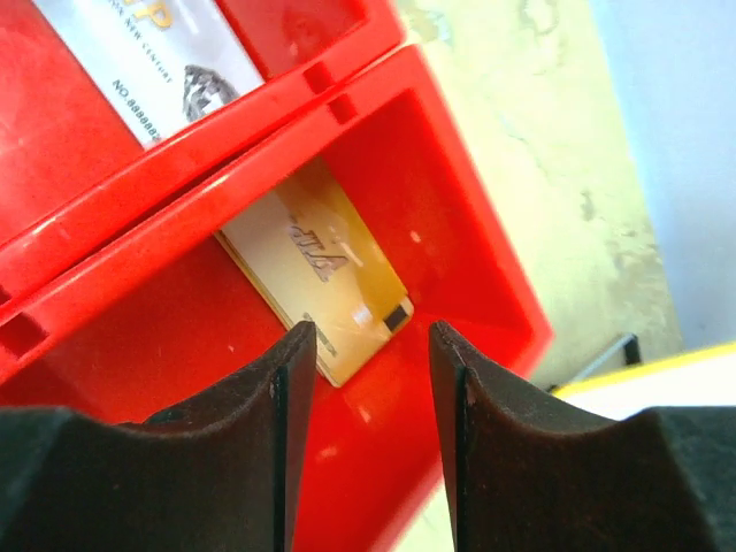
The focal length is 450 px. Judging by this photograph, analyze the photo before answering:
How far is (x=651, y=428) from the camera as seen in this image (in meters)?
0.035

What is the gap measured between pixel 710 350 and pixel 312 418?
8.40 inches

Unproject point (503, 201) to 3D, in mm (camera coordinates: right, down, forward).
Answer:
(76, -48, 268)

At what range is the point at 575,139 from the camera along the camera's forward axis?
0.302 m

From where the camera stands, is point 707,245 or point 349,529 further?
point 707,245

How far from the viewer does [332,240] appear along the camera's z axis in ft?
0.660

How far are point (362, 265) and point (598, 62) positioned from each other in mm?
239

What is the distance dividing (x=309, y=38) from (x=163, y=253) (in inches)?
3.91

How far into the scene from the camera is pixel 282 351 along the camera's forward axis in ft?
0.375

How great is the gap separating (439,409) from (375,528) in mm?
46

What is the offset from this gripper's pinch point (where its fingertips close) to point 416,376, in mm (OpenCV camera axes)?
(18, 23, 38)

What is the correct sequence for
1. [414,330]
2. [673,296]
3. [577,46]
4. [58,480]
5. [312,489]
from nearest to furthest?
[58,480]
[312,489]
[414,330]
[577,46]
[673,296]

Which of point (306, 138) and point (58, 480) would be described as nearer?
point (58, 480)

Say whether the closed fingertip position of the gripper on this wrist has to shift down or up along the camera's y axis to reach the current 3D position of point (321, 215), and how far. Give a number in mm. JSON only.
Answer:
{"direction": "up", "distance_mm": 45}

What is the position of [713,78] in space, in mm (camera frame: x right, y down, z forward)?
(217, -131, 287)

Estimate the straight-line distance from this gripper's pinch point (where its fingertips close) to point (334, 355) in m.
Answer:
0.060

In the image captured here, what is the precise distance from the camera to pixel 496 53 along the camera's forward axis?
10.18 inches

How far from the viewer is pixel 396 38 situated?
126mm

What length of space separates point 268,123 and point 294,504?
93 millimetres

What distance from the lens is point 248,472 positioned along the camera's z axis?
71 millimetres

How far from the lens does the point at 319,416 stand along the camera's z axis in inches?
7.76

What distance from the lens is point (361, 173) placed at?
0.180m

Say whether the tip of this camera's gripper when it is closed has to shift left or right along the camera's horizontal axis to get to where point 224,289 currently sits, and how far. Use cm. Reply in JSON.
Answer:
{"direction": "left", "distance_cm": 5.9}

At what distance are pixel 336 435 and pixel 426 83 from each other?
0.449 feet

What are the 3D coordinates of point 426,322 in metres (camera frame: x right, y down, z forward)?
(0.024, 0.019, 0.213)

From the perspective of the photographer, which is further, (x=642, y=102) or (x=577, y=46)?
(x=642, y=102)

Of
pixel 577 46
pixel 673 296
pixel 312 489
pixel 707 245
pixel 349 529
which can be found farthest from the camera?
pixel 673 296
